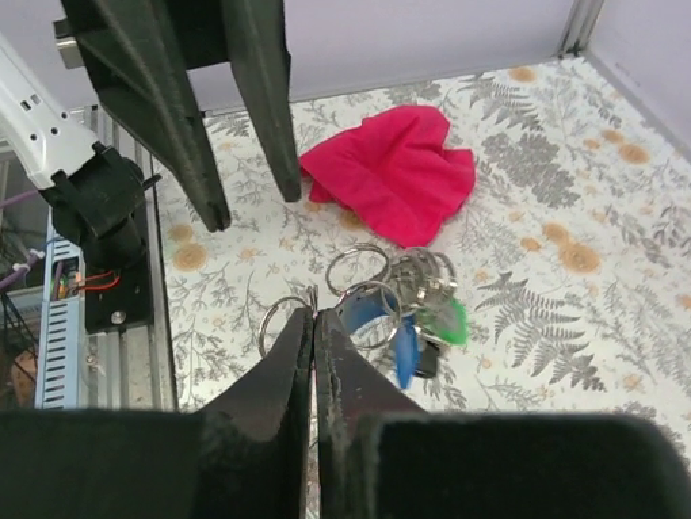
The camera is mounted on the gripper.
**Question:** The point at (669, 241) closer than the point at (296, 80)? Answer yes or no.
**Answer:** yes

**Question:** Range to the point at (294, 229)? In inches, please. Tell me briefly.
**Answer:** 25.1 in.

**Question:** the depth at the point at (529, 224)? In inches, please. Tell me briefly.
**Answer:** Close to 25.8 in.

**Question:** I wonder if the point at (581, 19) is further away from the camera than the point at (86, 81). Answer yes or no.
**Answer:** yes

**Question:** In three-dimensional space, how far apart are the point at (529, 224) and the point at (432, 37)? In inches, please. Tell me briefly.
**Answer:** roughly 15.0 in

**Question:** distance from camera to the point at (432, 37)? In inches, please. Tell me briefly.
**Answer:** Close to 33.5 in.

